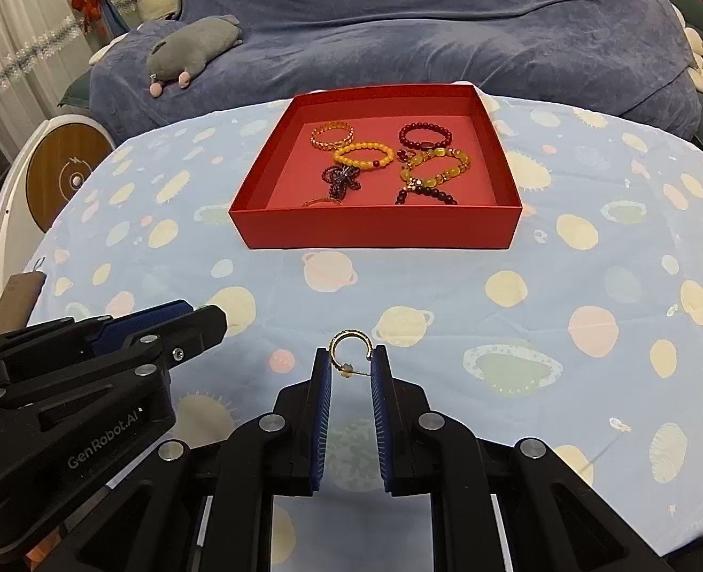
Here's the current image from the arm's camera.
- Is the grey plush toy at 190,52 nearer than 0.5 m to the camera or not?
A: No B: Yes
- A
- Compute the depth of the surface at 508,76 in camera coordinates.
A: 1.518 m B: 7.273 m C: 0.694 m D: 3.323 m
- C
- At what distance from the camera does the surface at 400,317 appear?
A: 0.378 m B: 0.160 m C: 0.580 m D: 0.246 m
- D
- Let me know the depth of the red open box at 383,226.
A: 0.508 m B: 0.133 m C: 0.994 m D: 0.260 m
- D
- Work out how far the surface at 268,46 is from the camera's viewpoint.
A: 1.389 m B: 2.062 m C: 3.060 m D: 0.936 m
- D
